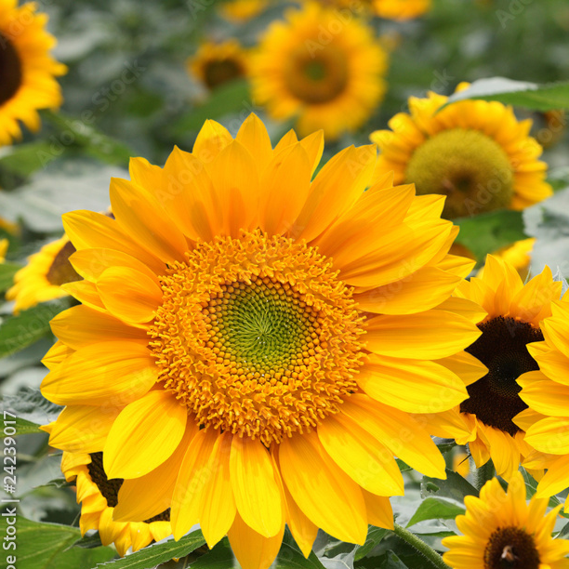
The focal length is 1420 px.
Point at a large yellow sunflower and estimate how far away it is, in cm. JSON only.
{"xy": [260, 338], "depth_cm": 59.1}
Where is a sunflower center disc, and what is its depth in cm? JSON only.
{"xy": [257, 335], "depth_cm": 59.1}
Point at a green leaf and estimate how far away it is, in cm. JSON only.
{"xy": [562, 96], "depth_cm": 89.9}
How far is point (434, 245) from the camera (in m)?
0.586
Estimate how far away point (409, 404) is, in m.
0.574
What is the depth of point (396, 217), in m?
0.591
